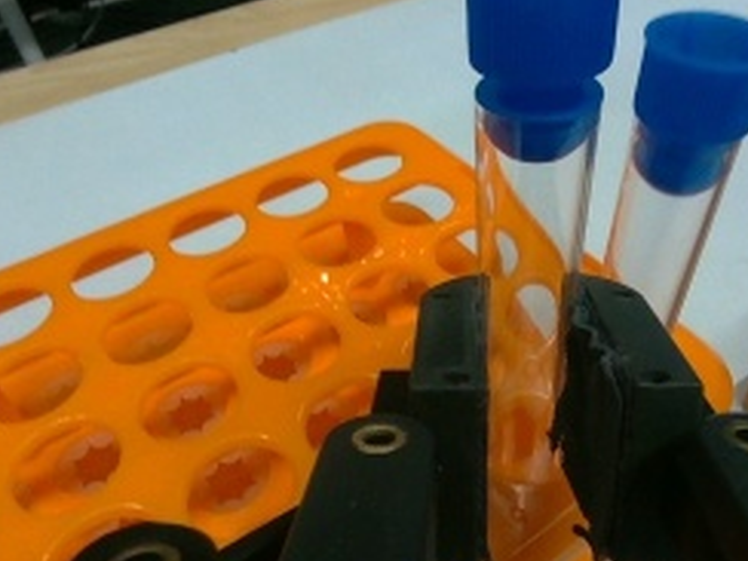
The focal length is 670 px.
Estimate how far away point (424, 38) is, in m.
0.332
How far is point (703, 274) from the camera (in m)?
0.216
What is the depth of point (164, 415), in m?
0.126
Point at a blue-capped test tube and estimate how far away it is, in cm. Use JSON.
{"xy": [712, 53], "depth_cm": 7.8}
